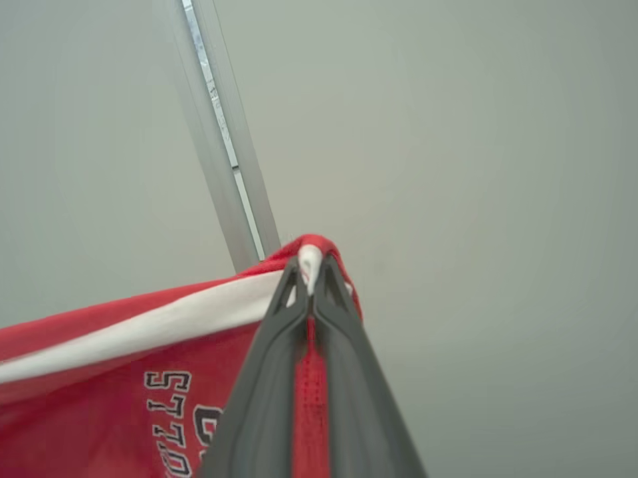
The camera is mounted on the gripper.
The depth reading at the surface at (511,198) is 32.2 cm.
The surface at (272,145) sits 36.0 cm from the camera.
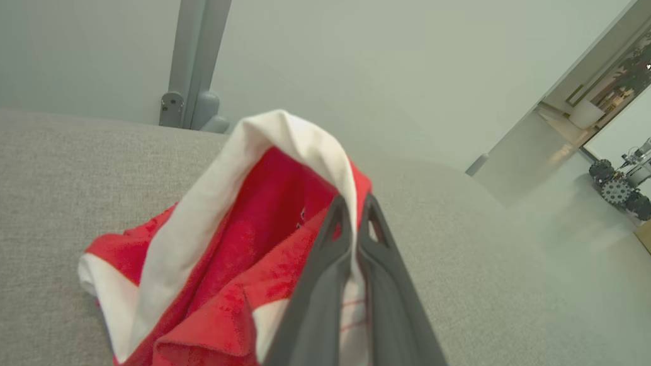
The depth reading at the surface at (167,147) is 25.5 cm.
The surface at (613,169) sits 223.8 cm from the camera.
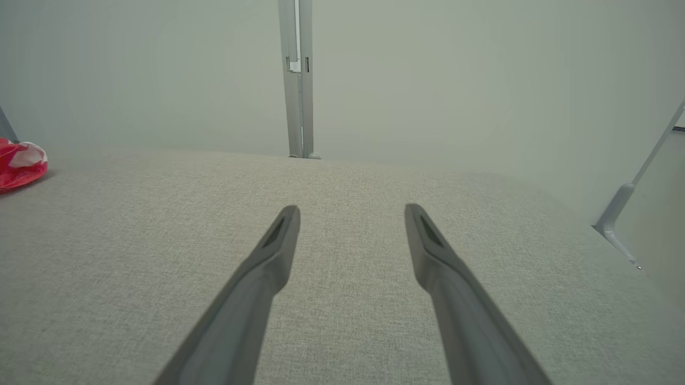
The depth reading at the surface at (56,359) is 16.9 cm.
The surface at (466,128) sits 63.1 cm from the camera.
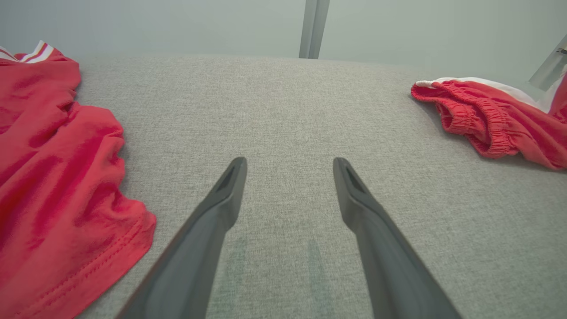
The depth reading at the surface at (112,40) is 49.7 cm.
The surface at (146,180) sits 15.4 cm from the camera.
